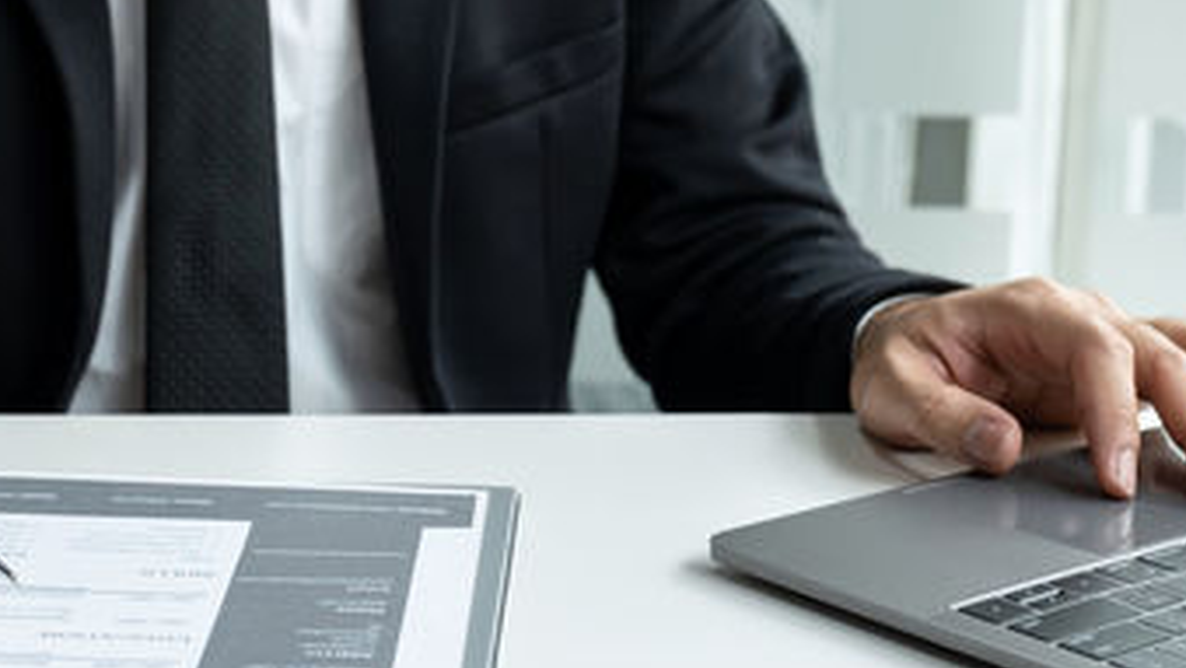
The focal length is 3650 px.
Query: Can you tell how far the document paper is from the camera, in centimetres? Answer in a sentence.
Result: The document paper sits about 95.3cm away.
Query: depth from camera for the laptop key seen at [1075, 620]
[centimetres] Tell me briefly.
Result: Estimated at 96.6cm.
